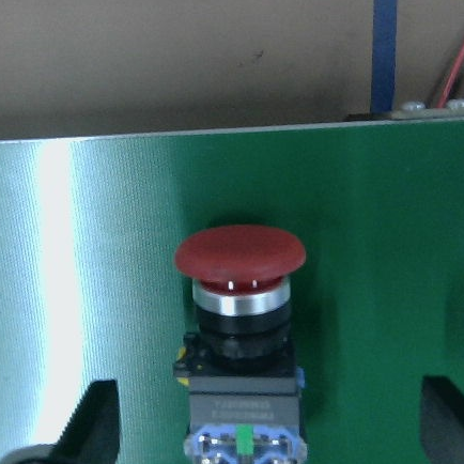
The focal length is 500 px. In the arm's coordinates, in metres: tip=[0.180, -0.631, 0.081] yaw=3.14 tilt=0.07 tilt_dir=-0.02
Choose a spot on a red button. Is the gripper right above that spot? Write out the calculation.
Red button: pixel (241, 259)
Where the gripper would land: (266, 389)
Offset right in the picture ≈ -0.007 m
Offset up in the picture ≈ 0.045 m
Picture right, in the arm's axes = (cos(yaw), sin(yaw)) = (cos(3.14), sin(3.14)) = (-1.000, 0.002)
Picture up, in the arm's axes = (-sin(yaw), cos(yaw)) = (-0.002, -1.000)
Move = offset right * picture right + offset up * picture up = -0.007 * (-1.000, 0.002) + 0.045 * (-0.002, -1.000) = (0.007, -0.045) m
Target = tip + move = (0.180, -0.631) + (0.007, -0.045) = (0.187, -0.676) m
Distance to move = sqrt(0.007^2 + (-0.045)^2) = 0.046 m
Lined up (within 0.02 m)? 0.046 >= 0.02, so no
